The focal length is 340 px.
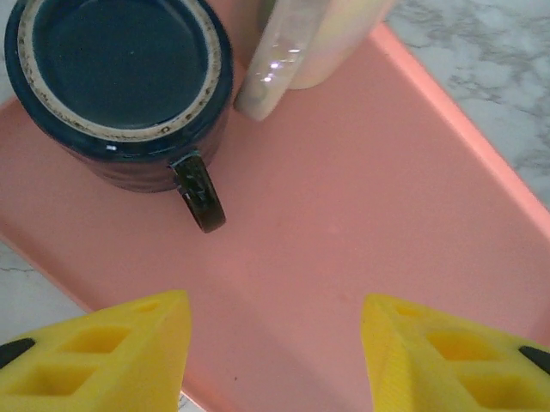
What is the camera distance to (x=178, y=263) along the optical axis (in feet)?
0.672

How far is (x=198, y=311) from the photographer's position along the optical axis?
0.205 meters

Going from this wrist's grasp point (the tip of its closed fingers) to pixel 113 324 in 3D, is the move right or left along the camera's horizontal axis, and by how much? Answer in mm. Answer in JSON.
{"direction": "left", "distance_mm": 35}

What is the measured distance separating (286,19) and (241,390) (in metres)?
0.205

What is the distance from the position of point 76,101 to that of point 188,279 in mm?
121

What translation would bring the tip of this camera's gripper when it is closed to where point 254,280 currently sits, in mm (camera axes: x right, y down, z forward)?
(-13, 19, 120)

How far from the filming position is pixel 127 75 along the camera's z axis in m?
0.126

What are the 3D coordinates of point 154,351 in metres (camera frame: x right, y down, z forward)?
(-0.025, 0.031, 0.070)

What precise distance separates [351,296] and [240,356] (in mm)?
84

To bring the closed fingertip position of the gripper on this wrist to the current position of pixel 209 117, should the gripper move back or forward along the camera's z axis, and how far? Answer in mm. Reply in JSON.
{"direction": "forward", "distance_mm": 40}

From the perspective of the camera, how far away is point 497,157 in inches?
10.21

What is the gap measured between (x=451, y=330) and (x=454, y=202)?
215 mm

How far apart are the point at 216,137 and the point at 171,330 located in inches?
4.27

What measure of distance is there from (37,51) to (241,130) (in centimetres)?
12.2

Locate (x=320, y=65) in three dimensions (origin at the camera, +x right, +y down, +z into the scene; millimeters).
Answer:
(27, -83, 199)

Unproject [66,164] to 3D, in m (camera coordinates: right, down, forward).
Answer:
(-0.120, -0.023, 0.193)

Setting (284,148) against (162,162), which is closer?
(162,162)

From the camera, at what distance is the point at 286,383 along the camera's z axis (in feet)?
0.706

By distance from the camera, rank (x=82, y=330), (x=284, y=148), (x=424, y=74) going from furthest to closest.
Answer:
(x=424, y=74)
(x=284, y=148)
(x=82, y=330)

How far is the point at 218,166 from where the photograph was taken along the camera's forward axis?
0.216 metres

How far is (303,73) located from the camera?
208 mm

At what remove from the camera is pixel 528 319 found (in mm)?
266

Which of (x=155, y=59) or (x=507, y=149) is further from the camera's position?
(x=507, y=149)

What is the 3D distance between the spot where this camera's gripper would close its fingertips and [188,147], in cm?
7.5

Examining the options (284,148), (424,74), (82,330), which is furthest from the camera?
(424,74)

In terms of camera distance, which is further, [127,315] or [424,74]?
[424,74]

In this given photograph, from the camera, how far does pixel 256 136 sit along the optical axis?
0.223m
